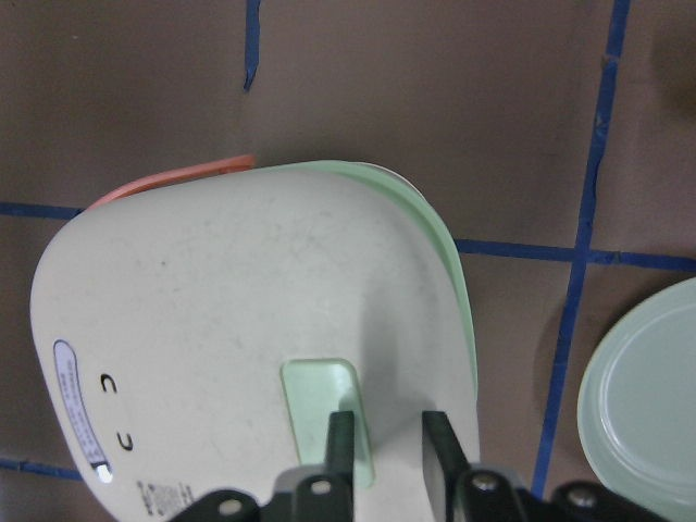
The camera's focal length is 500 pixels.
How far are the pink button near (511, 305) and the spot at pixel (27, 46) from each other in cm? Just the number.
Not visible

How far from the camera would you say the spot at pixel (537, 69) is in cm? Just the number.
33.7

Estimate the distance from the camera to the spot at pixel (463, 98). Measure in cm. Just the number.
34.7

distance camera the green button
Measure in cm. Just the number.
18.0

